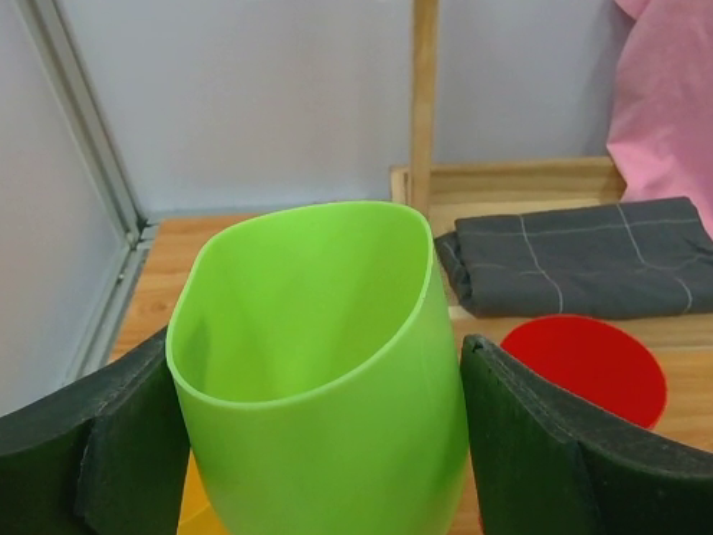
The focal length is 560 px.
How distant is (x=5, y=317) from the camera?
48.1 cm

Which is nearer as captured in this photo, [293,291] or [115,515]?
[115,515]

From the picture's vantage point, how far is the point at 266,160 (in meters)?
0.677

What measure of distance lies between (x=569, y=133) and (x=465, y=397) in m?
0.594

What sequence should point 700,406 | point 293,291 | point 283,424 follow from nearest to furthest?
point 283,424 < point 293,291 < point 700,406

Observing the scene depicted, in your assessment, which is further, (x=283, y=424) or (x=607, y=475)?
(x=283, y=424)

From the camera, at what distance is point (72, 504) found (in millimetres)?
74

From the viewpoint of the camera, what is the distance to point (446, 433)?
4.68 inches

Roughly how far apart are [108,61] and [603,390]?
56.8 cm

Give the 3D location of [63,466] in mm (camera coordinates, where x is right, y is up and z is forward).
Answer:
(-38, -26, 71)

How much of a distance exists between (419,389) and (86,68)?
622 millimetres

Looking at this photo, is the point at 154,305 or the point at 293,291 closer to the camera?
the point at 293,291

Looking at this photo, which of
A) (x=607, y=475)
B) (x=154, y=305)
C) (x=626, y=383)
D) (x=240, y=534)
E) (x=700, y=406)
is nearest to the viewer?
(x=607, y=475)

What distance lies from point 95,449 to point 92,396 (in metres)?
0.015

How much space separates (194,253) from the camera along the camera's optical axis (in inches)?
25.11

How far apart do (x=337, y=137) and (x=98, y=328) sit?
0.343 metres

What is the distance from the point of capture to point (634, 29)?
0.549 meters

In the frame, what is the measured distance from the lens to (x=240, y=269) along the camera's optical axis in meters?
0.157

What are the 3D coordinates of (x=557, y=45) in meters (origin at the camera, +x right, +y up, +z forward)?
(0.209, 0.232, 0.591)

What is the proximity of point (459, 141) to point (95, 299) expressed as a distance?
461mm

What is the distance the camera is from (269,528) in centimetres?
10.9

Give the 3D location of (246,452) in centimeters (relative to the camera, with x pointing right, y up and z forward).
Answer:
(-2.0, -3.3, 9.9)

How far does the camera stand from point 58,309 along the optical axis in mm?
566
